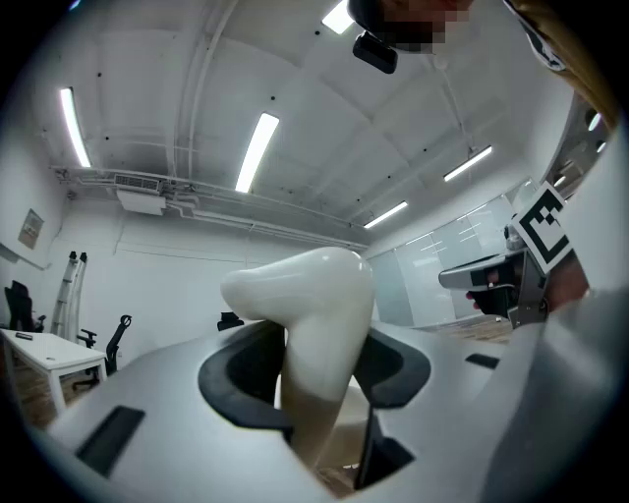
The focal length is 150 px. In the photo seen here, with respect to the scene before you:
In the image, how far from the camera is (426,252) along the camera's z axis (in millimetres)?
3424

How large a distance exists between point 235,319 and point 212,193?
2328 mm

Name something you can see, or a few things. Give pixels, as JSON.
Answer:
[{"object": "white soap dish", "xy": [307, 294]}]

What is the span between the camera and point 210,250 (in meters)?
2.487

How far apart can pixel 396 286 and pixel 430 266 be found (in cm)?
114.6

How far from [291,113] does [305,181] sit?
1513mm

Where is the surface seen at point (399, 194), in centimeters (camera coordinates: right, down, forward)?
(248.6, -159.5, 380.2)

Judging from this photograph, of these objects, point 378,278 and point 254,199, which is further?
point 378,278

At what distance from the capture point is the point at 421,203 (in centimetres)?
363.2

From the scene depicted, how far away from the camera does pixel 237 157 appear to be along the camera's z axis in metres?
2.167

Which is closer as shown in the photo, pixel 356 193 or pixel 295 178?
pixel 295 178

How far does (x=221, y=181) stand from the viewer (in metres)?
2.525

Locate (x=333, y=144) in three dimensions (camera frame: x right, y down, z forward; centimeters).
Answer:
(37.1, -196.5, 244.0)

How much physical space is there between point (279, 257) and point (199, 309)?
1.965 meters

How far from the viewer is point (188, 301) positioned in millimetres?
1930

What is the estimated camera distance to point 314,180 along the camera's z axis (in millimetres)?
3211

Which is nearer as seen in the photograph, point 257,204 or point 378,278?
point 257,204

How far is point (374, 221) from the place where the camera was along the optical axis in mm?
3513
